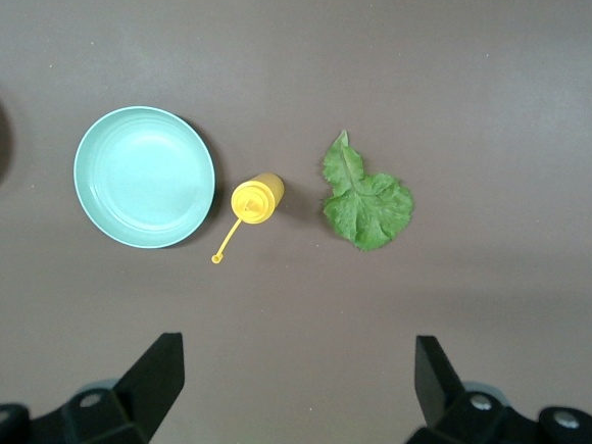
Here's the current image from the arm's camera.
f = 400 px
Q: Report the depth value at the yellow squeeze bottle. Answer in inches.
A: 16.6 inches
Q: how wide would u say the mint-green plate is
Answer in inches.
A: 7.8 inches
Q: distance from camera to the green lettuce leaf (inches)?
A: 22.1 inches
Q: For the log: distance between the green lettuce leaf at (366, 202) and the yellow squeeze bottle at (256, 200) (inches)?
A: 7.5 inches
